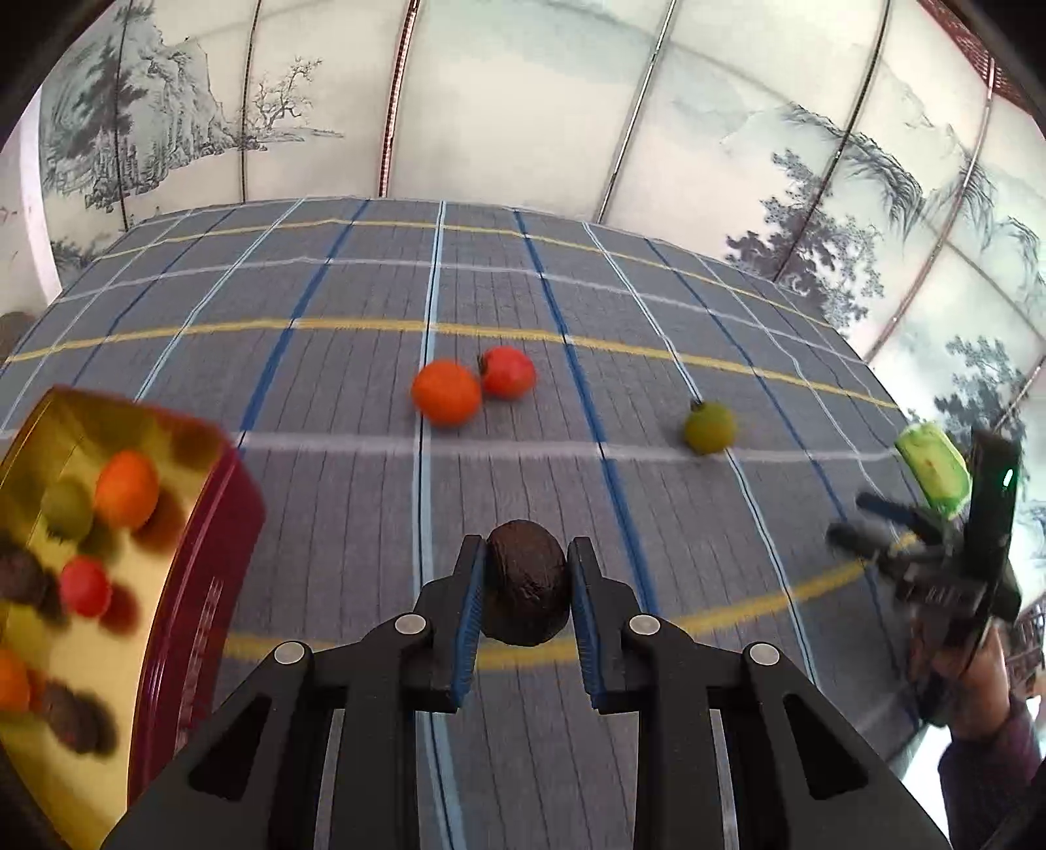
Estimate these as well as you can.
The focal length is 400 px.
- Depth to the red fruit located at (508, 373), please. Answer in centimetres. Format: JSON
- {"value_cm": 22.6}
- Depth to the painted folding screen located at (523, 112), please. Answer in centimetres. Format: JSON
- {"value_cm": 60.7}
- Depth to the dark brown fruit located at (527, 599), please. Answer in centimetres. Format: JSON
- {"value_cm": 10.6}
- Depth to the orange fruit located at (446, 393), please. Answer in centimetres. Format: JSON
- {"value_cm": 19.9}
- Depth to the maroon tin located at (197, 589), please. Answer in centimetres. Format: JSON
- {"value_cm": 9.9}
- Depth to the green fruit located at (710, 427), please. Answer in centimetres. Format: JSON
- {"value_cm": 23.5}
